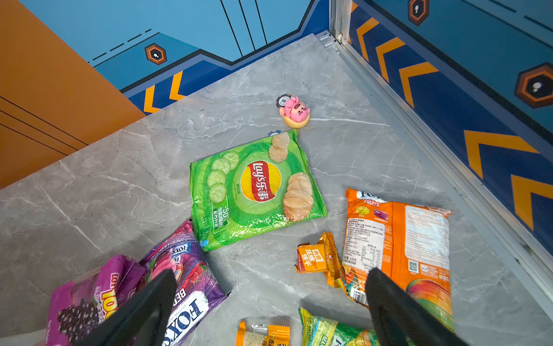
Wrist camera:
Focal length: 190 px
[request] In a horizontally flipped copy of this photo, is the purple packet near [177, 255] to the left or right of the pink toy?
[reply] right
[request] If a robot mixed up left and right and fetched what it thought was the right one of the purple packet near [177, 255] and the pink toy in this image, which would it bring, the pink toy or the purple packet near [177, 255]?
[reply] the purple packet
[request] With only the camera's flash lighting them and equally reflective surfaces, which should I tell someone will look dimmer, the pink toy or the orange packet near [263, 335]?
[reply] the pink toy
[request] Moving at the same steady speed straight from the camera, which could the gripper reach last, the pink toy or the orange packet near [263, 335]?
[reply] the pink toy
